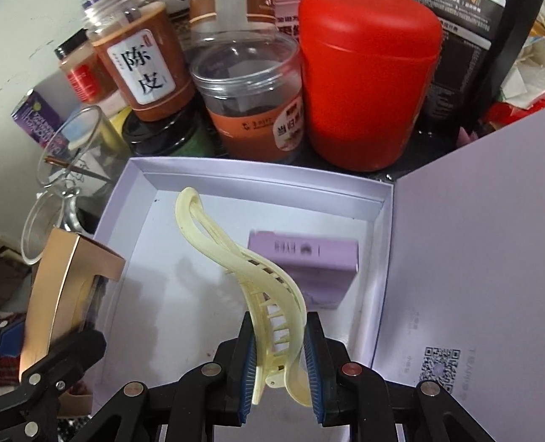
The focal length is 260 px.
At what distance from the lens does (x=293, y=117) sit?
19.9 centimetres

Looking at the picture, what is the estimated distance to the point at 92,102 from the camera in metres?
0.255

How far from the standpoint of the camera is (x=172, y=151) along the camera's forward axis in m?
0.209

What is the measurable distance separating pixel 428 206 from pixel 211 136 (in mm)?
201

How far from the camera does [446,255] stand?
0.099 m

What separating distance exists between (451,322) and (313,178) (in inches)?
5.04

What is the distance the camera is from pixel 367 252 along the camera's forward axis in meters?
0.196

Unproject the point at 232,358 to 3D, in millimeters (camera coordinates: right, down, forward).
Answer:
(-14, 48, 80)

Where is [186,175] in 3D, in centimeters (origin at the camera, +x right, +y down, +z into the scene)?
(-7.4, -4.1, 21.4)

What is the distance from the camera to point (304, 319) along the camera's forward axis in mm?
98

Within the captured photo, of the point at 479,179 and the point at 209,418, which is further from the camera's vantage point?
the point at 479,179

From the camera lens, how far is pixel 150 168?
216mm

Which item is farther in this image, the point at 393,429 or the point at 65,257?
the point at 65,257

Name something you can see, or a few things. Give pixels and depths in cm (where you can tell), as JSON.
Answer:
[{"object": "small lilac carton", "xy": [308, 267]}, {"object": "white box", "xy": [134, 183], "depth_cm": 22.0}]

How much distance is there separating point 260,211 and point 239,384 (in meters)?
0.168

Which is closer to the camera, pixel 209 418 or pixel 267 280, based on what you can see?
pixel 209 418

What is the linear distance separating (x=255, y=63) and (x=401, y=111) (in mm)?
107

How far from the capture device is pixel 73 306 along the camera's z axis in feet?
0.304
